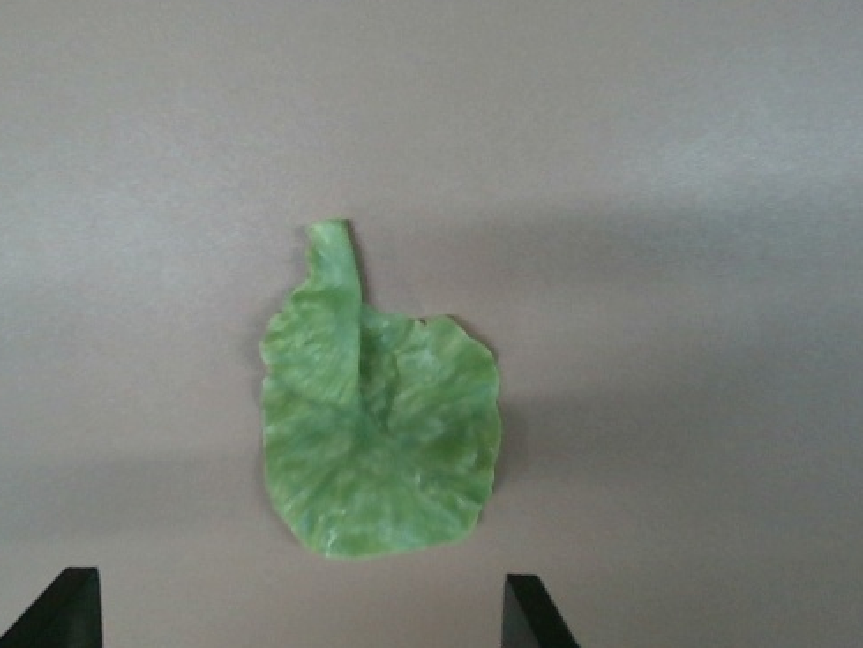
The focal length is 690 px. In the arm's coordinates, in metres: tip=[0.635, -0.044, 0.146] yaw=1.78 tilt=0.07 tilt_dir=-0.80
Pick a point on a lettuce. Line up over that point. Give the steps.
Lettuce: at (380, 428)
Going straight down, the gripper lands at: (341, 452)
Offset right in the picture ≈ 0.016 m
Offset up in the picture ≈ 0.010 m
Picture right, in the arm's axes = (cos(yaw), sin(yaw)) = (cos(1.78), sin(1.78)) = (-0.208, 0.978)
Picture up, in the arm's axes = (-sin(yaw), cos(yaw)) = (-0.978, -0.208)
Move = offset right * picture right + offset up * picture up = 0.016 * (-0.208, 0.978) + 0.010 * (-0.978, -0.208) = (-0.013, 0.014) m
Target = tip + move = (0.635, -0.044) + (-0.013, 0.014) = (0.622, -0.030) m
Distance to move = sqrt((-0.013)^2 + 0.014^2) = 0.019 m
Already lined up (within 0.02 m)? 0.019 < 0.02, so yes
